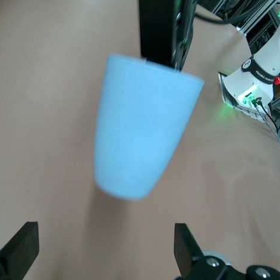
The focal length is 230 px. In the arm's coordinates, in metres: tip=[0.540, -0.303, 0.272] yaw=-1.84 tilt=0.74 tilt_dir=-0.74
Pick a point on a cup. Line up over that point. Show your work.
Cup: at (141, 135)
Spot straight below the gripper: (54, 259)
Error right in the picture ~ 0.018 m
Error up in the picture ~ 0.064 m
Picture right, in the arm's axes = (cos(yaw), sin(yaw)) = (cos(-1.84), sin(-1.84)) = (-0.266, -0.964)
Picture up, in the arm's axes = (-sin(yaw), cos(yaw)) = (0.964, -0.266)
Move = error right * picture right + error up * picture up = 0.018 * (-0.266, -0.964) + 0.064 * (0.964, -0.266) = (0.057, -0.034) m
Target = tip + move = (0.540, -0.303) + (0.057, -0.034) = (0.597, -0.337) m
Length of the move = sqrt(0.057**2 + (-0.034)**2) = 0.066 m
Lined up already (within 0.02 m)? 0.066 >= 0.02, so no
